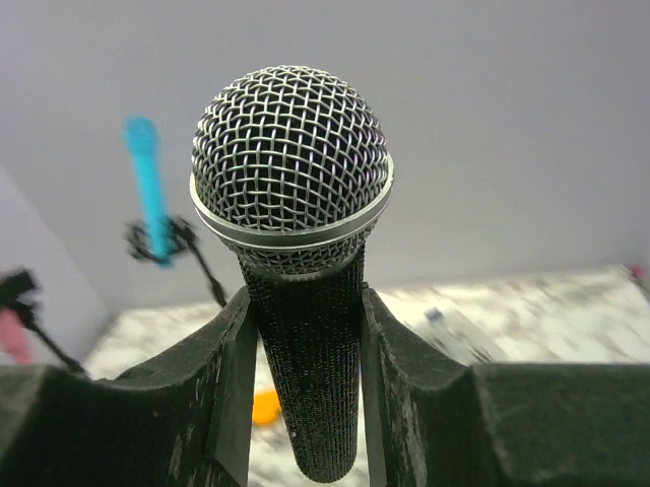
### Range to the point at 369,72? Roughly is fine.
About 62 cm

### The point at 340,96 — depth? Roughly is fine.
About 9 cm

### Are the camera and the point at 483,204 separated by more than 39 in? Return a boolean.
False

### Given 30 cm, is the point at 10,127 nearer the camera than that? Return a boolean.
False

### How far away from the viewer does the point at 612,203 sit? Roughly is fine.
About 68 cm

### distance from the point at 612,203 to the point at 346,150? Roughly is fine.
About 77 cm

